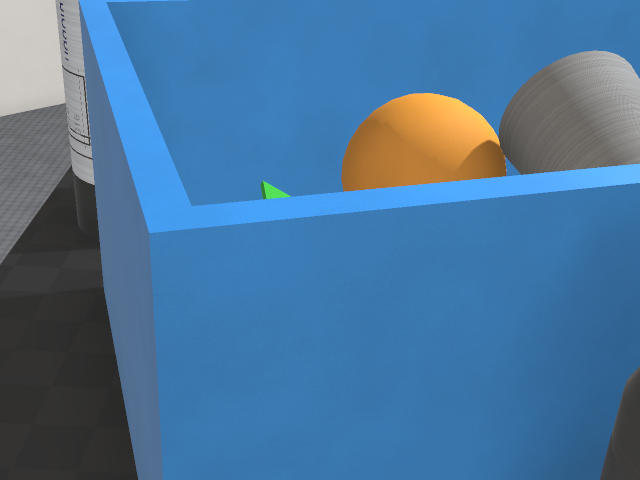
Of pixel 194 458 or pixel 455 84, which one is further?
pixel 455 84

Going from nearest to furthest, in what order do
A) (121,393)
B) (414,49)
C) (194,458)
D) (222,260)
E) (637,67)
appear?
1. (222,260)
2. (194,458)
3. (121,393)
4. (414,49)
5. (637,67)

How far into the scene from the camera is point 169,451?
0.238 meters

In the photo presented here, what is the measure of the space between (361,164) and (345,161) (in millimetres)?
17

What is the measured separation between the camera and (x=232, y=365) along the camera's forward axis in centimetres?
23.1

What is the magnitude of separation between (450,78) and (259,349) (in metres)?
0.304

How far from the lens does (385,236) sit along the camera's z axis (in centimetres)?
22.6

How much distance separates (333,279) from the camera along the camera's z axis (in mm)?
228

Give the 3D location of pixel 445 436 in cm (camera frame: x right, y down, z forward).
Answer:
(4.0, 6.2, 26.9)

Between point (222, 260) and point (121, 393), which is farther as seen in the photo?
point (121, 393)

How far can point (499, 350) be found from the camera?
259 millimetres

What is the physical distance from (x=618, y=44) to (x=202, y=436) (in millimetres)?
393

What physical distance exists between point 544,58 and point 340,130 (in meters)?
0.132

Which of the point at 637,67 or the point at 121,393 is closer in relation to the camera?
the point at 121,393

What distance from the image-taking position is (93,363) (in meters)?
0.438

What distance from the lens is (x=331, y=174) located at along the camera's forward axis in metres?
0.498

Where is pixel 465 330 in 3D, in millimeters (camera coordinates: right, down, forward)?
(43, 27, 251)

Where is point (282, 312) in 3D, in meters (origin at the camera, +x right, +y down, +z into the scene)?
(-0.010, 0.019, 0.228)

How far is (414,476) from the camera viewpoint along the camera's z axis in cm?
27.3

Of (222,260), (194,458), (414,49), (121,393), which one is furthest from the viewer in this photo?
(414,49)

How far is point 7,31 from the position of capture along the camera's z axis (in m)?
2.852

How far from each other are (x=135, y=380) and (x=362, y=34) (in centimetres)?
24.1
